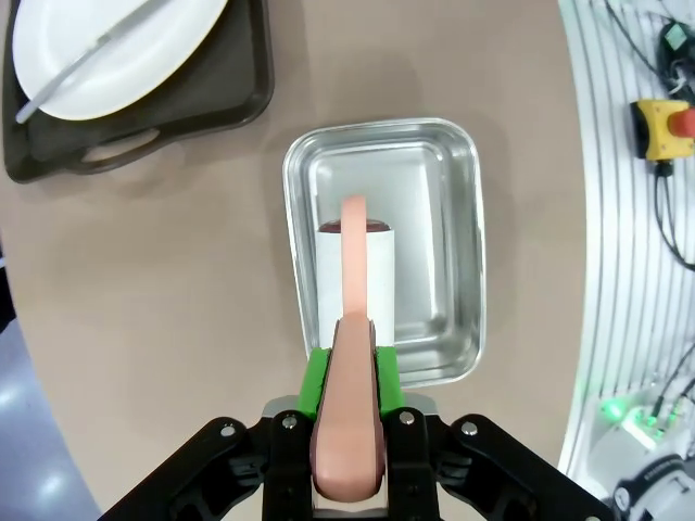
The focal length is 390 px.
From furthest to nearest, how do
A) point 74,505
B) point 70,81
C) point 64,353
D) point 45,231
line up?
1. point 74,505
2. point 64,353
3. point 45,231
4. point 70,81

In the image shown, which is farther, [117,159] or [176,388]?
[176,388]

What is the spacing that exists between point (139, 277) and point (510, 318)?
0.33 metres

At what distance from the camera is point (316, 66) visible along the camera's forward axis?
0.917 ft

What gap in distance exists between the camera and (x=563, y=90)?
27.6 centimetres

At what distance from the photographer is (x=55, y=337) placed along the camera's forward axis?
0.34m

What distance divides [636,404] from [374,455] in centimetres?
63.3

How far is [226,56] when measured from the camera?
0.907 ft

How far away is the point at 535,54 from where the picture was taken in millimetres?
271

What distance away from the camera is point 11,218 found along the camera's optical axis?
1.022 ft

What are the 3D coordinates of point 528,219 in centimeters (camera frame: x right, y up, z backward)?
(15.0, 3.9, -30.2)

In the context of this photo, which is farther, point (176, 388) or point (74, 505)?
point (74, 505)

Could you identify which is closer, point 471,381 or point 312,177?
point 312,177

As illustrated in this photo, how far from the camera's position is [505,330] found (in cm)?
32.4

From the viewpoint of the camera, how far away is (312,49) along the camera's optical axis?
0.907 ft

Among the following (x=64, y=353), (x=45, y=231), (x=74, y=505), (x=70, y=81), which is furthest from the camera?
(x=74, y=505)

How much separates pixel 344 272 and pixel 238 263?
169mm

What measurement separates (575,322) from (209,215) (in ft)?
1.11

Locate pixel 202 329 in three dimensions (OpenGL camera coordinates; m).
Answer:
(-0.127, -0.055, -0.329)

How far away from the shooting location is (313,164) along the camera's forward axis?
0.29 m

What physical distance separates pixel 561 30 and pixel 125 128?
389 mm

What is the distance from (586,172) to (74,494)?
7.519 ft

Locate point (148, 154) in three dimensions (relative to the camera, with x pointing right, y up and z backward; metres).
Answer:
(-0.152, 0.086, -0.268)
